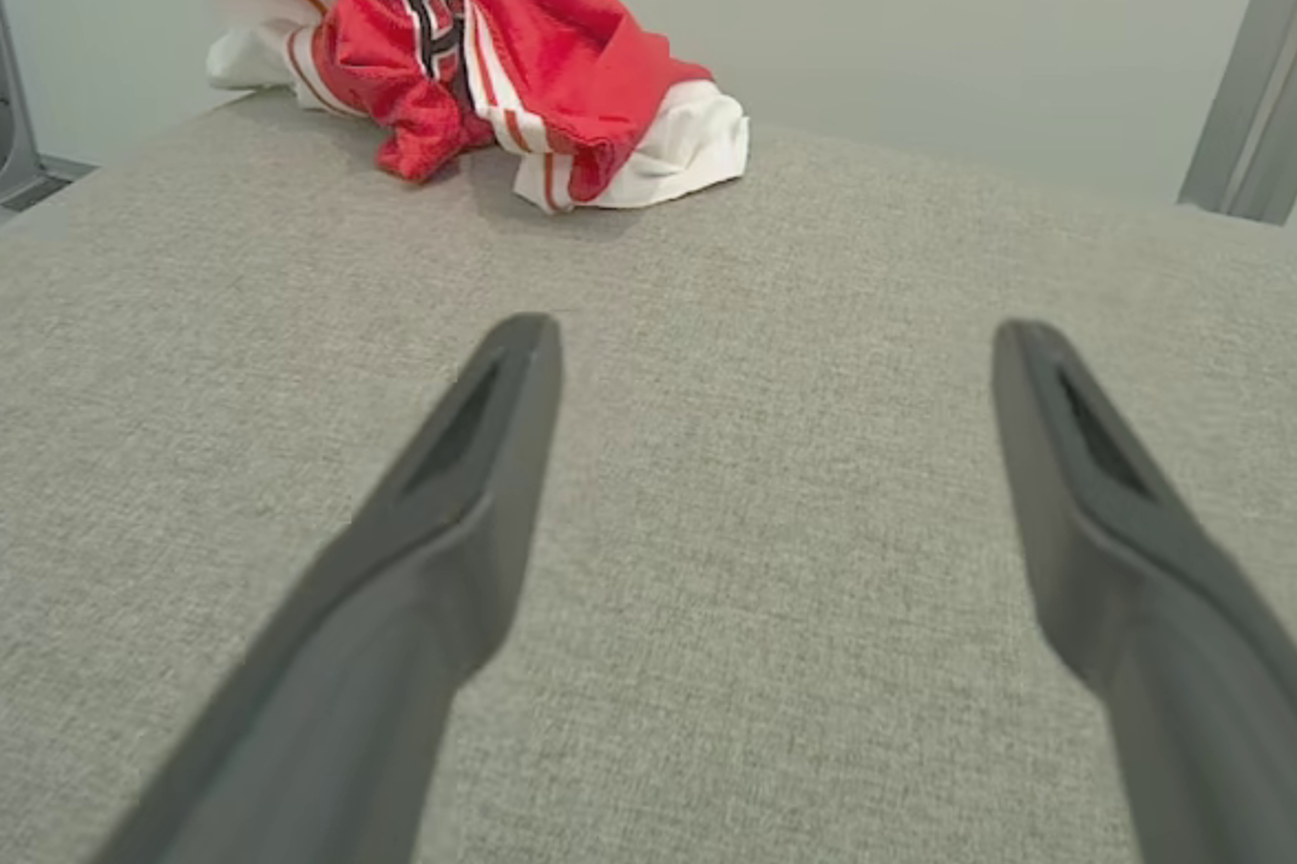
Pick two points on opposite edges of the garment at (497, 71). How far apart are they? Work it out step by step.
True span ≈ 22.2 cm
Edges: (227, 12), (745, 127)
Span in pixels = √((745 − 227)² + (127 − 12)²) = 531 px
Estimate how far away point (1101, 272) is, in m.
0.39
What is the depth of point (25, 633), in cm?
22.4
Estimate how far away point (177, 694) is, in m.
0.22
